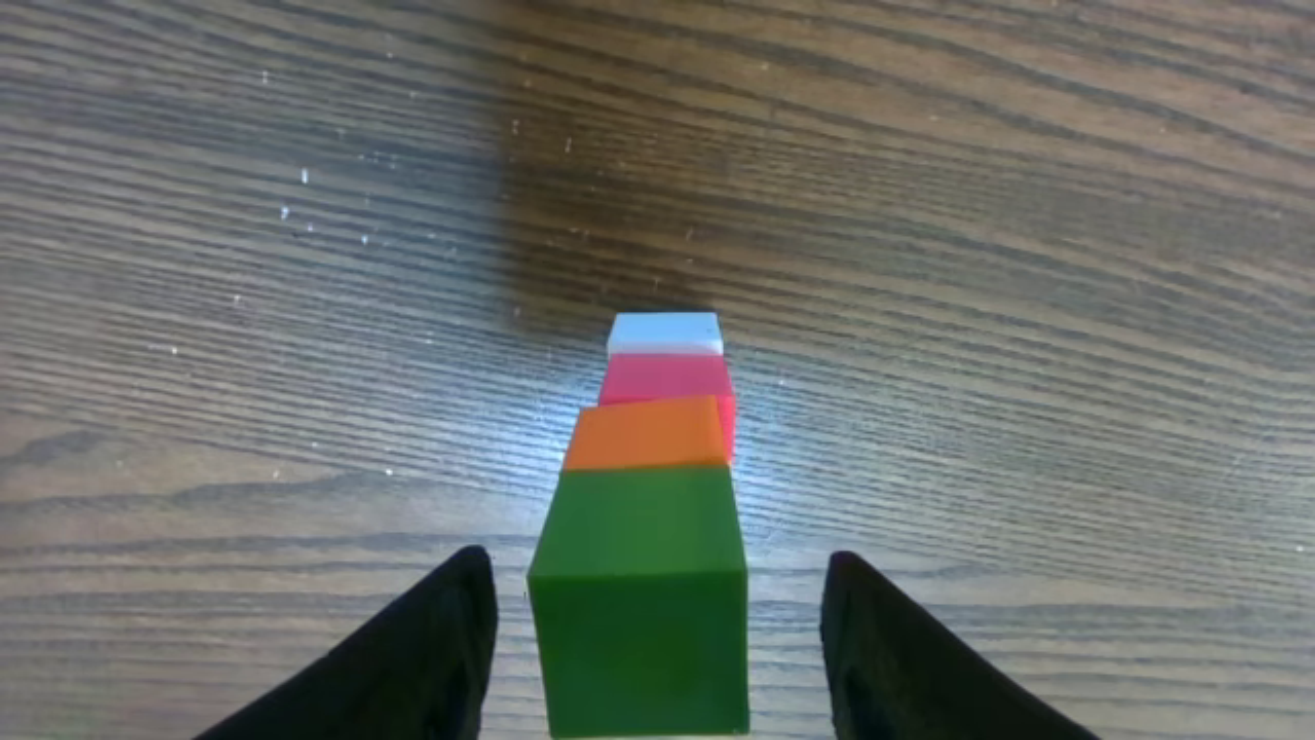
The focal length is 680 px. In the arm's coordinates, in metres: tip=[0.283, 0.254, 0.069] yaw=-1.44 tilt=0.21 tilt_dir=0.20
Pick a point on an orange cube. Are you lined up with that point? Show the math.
Orange cube: pixel (648, 434)
Spot straight below the gripper: (656, 583)
Error right in the picture: about -0.002 m
Error up in the picture: about 0.017 m
Picture right, in the arm's axes = (cos(yaw), sin(yaw)) = (cos(-1.44), sin(-1.44)) = (0.130, -0.991)
Picture up, in the arm's axes = (-sin(yaw), cos(yaw)) = (0.991, 0.130)
Move = error right * picture right + error up * picture up = -0.002 * (0.130, -0.991) + 0.017 * (0.991, 0.130) = (0.017, 0.004) m
New position = tip + move = (0.283, 0.254) + (0.017, 0.004) = (0.300, 0.258) m
Length of the move = sqrt(0.017^2 + 0.004^2) = 0.017 m
Lined up (within 0.02 m)? 0.017 < 0.02, so yes
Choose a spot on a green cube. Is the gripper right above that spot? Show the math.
Green cube: pixel (642, 586)
Spot straight below the gripper: (656, 583)
Error right in the picture: about -0.001 m
Error up in the picture: about 0.011 m
Picture right, in the arm's axes = (cos(yaw), sin(yaw)) = (cos(-1.44), sin(-1.44)) = (0.130, -0.991)
Picture up, in the arm's axes = (-sin(yaw), cos(yaw)) = (0.991, 0.130)
Move = error right * picture right + error up * picture up = -0.001 * (0.130, -0.991) + 0.011 * (0.991, 0.130) = (0.011, 0.002) m
New position = tip + move = (0.283, 0.254) + (0.011, 0.002) = (0.294, 0.256) m
Length of the move = sqrt(0.011^2 + 0.002^2) = 0.011 m
Lined up (within 0.02 m)? 0.011 < 0.02, so yes
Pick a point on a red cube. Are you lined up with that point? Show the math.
Red cube: pixel (666, 379)
Spot straight below the gripper: (656, 583)
Error right in the picture: about 0.001 m
Error up in the picture: about 0.020 m
Picture right, in the arm's axes = (cos(yaw), sin(yaw)) = (cos(-1.44), sin(-1.44)) = (0.130, -0.991)
Picture up, in the arm's axes = (-sin(yaw), cos(yaw)) = (0.991, 0.130)
Move = error right * picture right + error up * picture up = 0.001 * (0.130, -0.991) + 0.020 * (0.991, 0.130) = (0.020, 0.002) m
New position = tip + move = (0.283, 0.254) + (0.020, 0.002) = (0.303, 0.256) m
Length of the move = sqrt(0.020^2 + 0.002^2) = 0.02010 m
Lined up (within 0.02 m)? 0.02010 >= 0.02, so no
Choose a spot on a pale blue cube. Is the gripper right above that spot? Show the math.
Pale blue cube: pixel (666, 331)
Spot straight below the gripper: (656, 583)
Error right in the picture: about 0.000 m
Error up in the picture: about 0.023 m
Picture right, in the arm's axes = (cos(yaw), sin(yaw)) = (cos(-1.44), sin(-1.44)) = (0.130, -0.991)
Picture up, in the arm's axes = (-sin(yaw), cos(yaw)) = (0.991, 0.130)
Move = error right * picture right + error up * picture up = 0.000 * (0.130, -0.991) + 0.023 * (0.991, 0.130) = (0.023, 0.003) m
New position = tip + move = (0.283, 0.254) + (0.023, 0.003) = (0.306, 0.257) m
Length of the move = sqrt(0.023^2 + 0.003^2) = 0.023 m
Lined up (within 0.02 m)? 0.023 >= 0.02, so no
